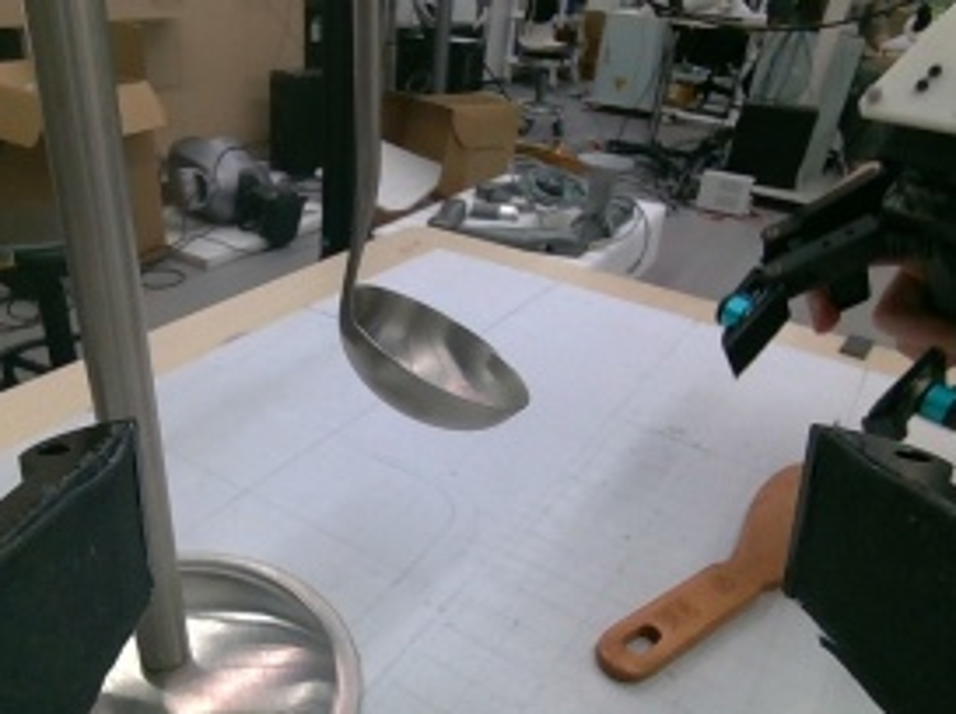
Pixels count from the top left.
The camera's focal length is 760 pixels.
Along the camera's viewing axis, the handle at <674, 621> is 12.8 inches out.
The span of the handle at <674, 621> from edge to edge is 0.9 inches.
